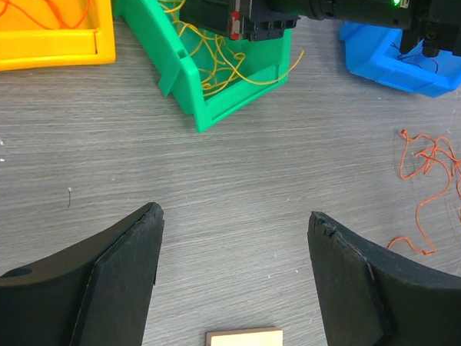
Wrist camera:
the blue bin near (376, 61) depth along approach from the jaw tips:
0.268 meters
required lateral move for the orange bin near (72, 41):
left
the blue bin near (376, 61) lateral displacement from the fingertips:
right by 0.162 meters
